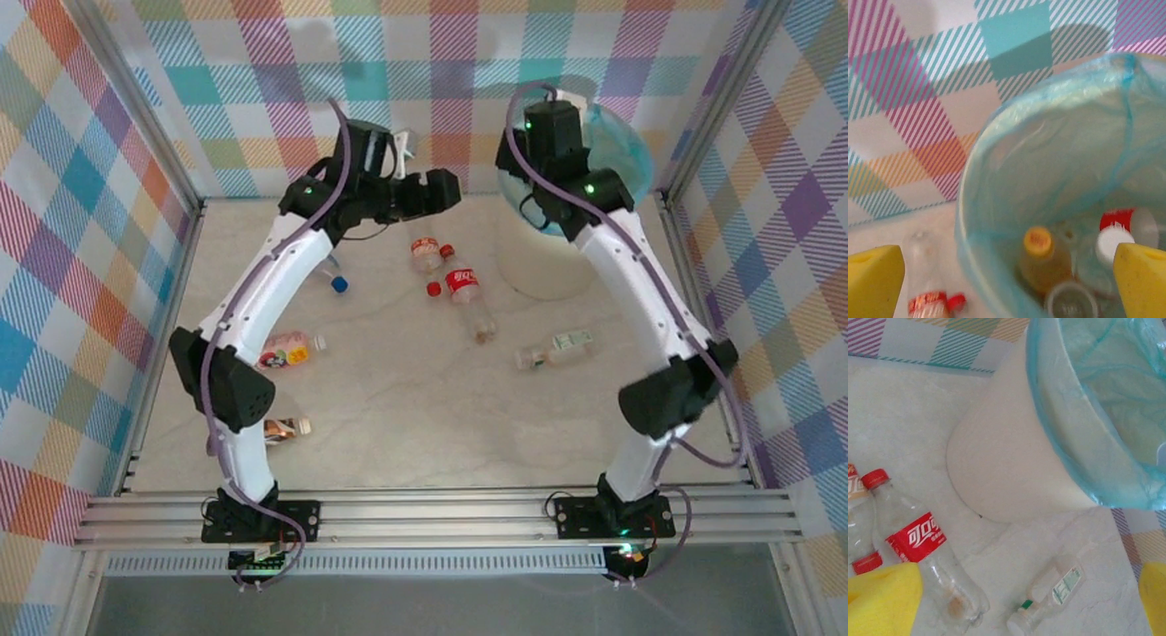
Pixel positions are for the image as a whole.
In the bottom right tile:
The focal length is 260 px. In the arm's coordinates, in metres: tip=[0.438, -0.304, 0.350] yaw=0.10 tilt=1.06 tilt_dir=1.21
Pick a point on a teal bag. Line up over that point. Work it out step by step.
Teal bag: at (1118, 397)
Spot straight below the gripper: (871, 594)
Offset right in the picture ≈ 0.254 m
Offset up in the picture ≈ 0.287 m
Picture right, in the arm's axes = (cos(yaw), sin(yaw)) = (cos(0.10), sin(0.10)) = (0.995, 0.100)
Picture up, in the arm's axes = (-sin(yaw), cos(yaw)) = (-0.100, 0.995)
Move = offset right * picture right + offset up * picture up = 0.254 * (0.995, 0.100) + 0.287 * (-0.100, 0.995) = (0.224, 0.311) m
Target = tip + move = (0.438, -0.304) + (0.224, 0.311) = (0.662, 0.007) m
Length of the move = sqrt(0.224^2 + 0.311^2) = 0.383 m
Lined up before the move (within 0.02 m)? 0.383 >= 0.02, so no
